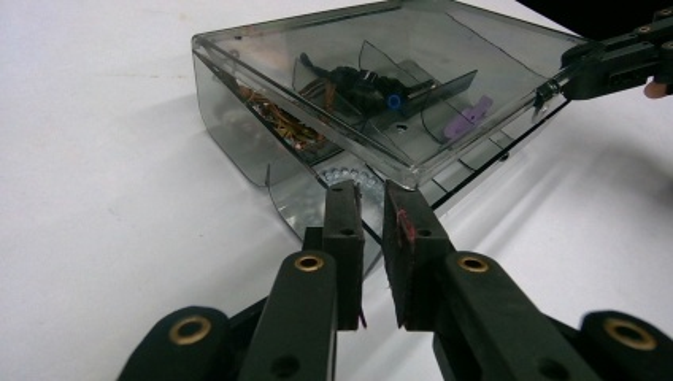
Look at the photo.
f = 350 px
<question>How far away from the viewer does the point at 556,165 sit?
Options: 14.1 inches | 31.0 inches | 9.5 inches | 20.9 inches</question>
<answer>9.5 inches</answer>
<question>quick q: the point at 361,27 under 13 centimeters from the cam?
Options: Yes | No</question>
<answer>No</answer>
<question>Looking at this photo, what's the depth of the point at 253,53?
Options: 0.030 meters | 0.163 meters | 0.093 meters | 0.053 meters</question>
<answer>0.163 meters</answer>
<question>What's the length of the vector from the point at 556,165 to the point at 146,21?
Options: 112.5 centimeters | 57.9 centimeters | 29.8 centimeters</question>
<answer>29.8 centimeters</answer>
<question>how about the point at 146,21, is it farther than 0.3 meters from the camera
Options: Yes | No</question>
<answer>No</answer>
